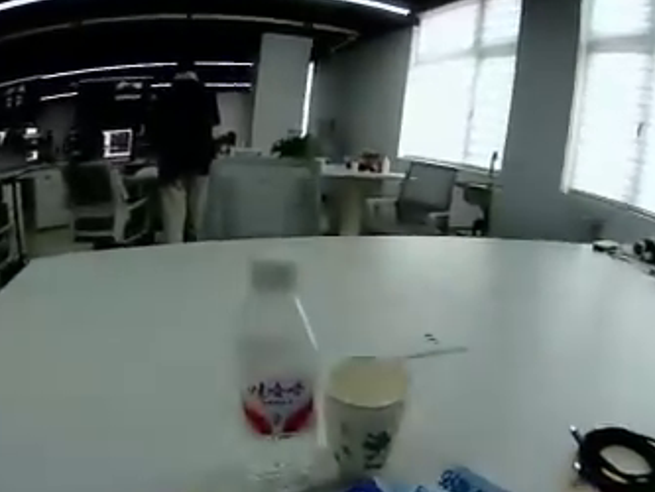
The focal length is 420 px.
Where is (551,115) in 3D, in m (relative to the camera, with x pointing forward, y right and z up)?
(2.628, 1.577, 1.036)

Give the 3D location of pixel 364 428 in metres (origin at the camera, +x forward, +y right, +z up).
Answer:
(0.263, 0.024, -0.123)

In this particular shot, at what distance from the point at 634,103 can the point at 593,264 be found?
1.733 metres

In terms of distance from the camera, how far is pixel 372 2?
13.010 feet

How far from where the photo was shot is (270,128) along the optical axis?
5.953 meters

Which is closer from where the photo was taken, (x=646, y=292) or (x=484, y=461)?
(x=484, y=461)

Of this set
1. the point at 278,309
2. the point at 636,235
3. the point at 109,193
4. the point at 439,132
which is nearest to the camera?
the point at 278,309

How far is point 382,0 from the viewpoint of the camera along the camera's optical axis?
399.3cm

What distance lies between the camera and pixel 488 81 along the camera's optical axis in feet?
10.930

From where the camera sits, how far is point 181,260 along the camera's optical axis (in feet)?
2.719

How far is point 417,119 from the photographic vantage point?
439.8 centimetres

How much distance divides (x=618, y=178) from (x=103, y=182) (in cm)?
327.9

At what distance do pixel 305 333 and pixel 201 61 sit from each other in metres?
6.497

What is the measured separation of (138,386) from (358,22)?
6033 mm

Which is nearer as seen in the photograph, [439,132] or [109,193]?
[109,193]

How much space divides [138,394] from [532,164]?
3098mm

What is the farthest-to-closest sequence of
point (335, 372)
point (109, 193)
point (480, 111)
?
point (480, 111), point (109, 193), point (335, 372)

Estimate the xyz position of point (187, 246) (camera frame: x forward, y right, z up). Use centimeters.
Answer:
(94.1, -32.9, 0.7)

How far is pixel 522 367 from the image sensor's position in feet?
1.528

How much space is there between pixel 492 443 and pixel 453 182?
9.699 feet

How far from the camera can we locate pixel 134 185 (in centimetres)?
279.9

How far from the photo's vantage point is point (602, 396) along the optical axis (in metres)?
0.397

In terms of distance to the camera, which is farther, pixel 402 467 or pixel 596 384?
pixel 596 384
